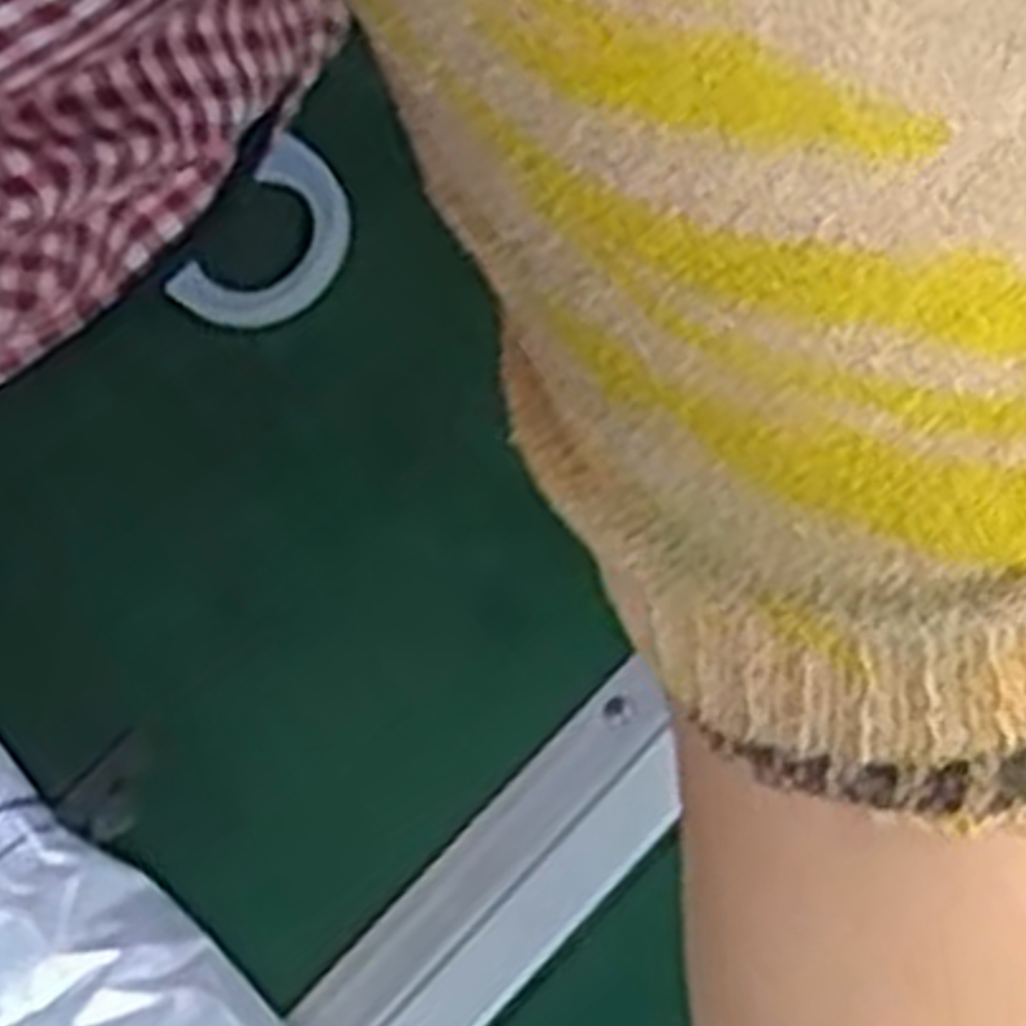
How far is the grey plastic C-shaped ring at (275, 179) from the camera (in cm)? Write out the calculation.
Edge pixels: (317, 149), (190, 320)
True size ≈ 6.2 cm
Apparent size = √((317 − 190)² + (320 − 149)²) = 213 px
Focal length ≈ 1900 px
Distance = focal length × true size / apparent size = 1900 × 6.2 / 213 = 55.3 cm
